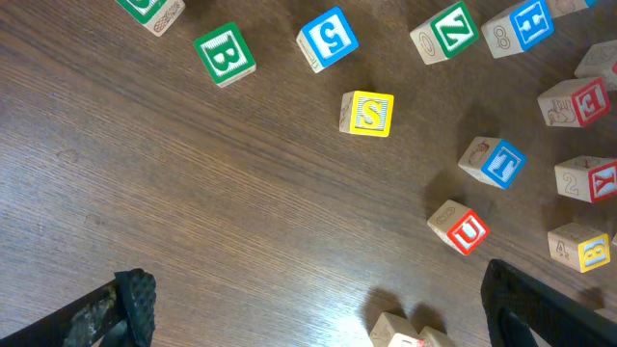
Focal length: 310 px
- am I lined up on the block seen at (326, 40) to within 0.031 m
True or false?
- False.
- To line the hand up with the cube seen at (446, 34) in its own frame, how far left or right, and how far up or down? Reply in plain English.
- Move 0.099 m to the right and 0.064 m up.
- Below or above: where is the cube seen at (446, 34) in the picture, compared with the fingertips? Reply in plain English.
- In the picture, the cube seen at (446, 34) is above the fingertips.
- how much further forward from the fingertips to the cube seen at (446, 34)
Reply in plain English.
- Around 0.173 m to go.
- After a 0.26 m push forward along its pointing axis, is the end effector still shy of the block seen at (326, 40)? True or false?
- False.
